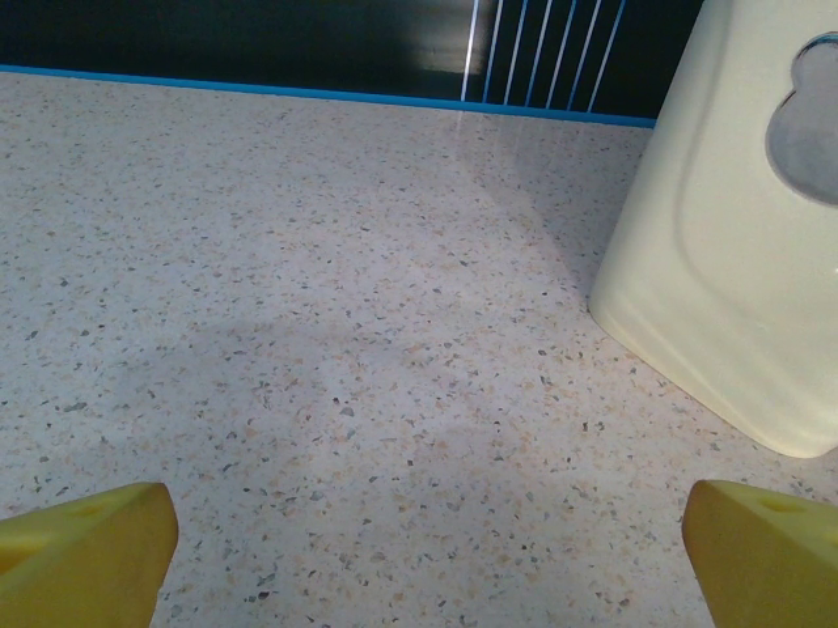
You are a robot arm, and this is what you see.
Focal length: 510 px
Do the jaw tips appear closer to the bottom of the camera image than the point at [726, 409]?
Yes.
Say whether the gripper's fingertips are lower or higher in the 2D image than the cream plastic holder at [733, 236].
Lower.
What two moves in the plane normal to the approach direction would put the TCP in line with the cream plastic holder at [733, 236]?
106 mm to the right and 21 mm up.
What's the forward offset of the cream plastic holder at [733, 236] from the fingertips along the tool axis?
101 mm.
